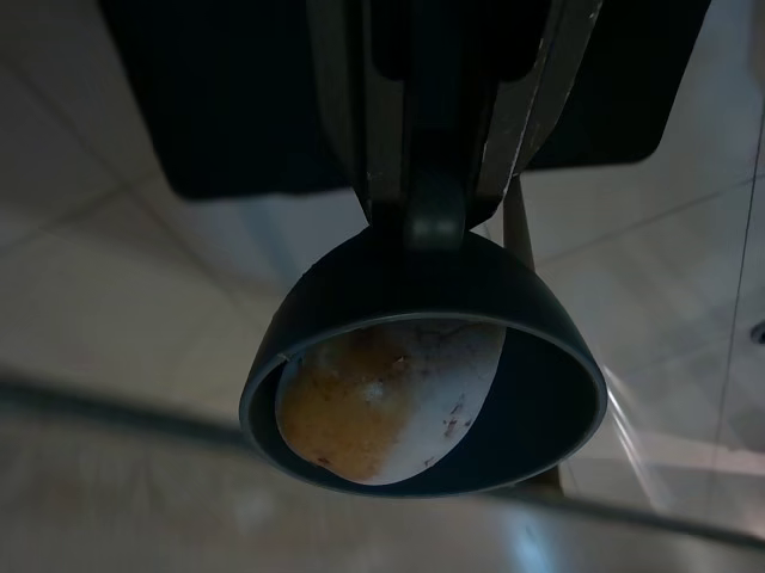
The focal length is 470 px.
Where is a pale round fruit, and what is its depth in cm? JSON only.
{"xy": [378, 400], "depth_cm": 10.9}
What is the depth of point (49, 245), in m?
0.974
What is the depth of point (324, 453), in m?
0.117
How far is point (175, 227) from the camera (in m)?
0.983
